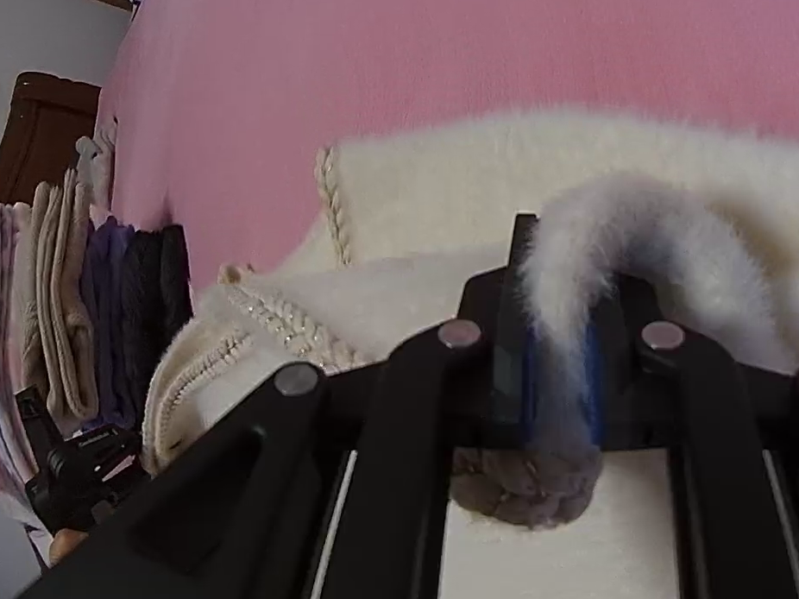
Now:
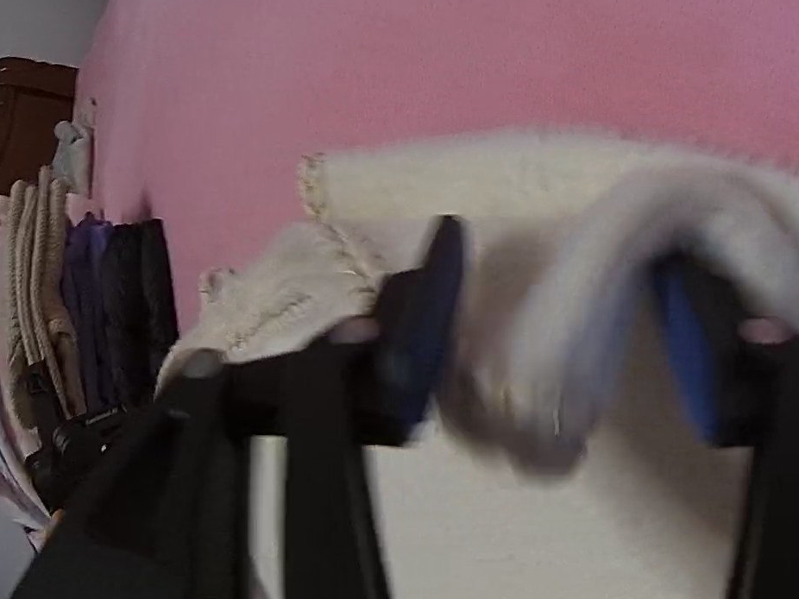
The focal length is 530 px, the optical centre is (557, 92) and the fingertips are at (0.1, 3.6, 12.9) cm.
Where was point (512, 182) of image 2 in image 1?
[496, 151]
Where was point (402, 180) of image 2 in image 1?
[406, 159]
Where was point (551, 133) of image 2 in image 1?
[533, 109]
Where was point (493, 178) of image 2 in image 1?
[482, 149]
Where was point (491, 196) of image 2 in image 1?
[479, 166]
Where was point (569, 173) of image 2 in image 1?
[543, 140]
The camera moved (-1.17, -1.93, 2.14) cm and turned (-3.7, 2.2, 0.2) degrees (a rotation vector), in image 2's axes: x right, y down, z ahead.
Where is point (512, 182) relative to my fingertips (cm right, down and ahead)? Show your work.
Match in image 1: (496, 151)
Lens distortion: small
Without the rotation = (496, 151) rotated by (3.7, -2.2, -0.2) degrees = (476, 117)
Disparity in y = 117 - 182 = -65 px
Pixels from centre = 117 - 92 = 25 px
Depth = (focal length × move down - pixels from centre × move ahead) / disparity = (530 × (-1.93) - 25 × 2.14) / (-65) = (-1022.9 - 53.5) / (-65) = -1076.4 / (-65) = 16.6 cm
Right of the camera = (x - centre x) × depth / focal length = (512 - 557) × 16.6 / 530 = -1.4 cm
Down from the camera = (y - centre y) × depth / focal length = (182 - 92) × 16.6 / 530 = 2.8 cm
Offset = (right, down, depth) - fingertips = (-1.4, 2.8, 16.6) - (0.1, 3.6, 12.9) = (-1.5, -0.8, 3.7) cm
Is that point where the fingertips would close? no
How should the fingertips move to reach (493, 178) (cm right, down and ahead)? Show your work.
Match in image 1: (482, 149)
Lens distortion: small
Without the rotation = (482, 149) rotated by (3.7, -2.2, -0.2) degrees = (462, 115)
Disparity in y = 115 - 178 = -63 px
Pixels from centre = 115 - 92 = 23 px
Depth = (focal length × move down - pixels from centre × move ahead) / disparity = (530 × (-1.93) - 23 × 2.14) / (-63) = (-1022.9 - 49.22) / (-63) = -1072.12 / (-63) = 17.0 cm
Right of the camera = (x - centre x) × depth / focal length = (493 - 557) × 17.0 / 530 = -2.1 cm
Down from the camera = (y - centre y) × depth / focal length = (178 - 92) × 17.0 / 530 = 2.8 cm
Offset = (right, down, depth) - fingertips = (-2.1, 2.8, 17.0) - (0.1, 3.6, 12.9) = (-2.2, -0.8, 4.1) cm
Is that point where the fingertips would close? no
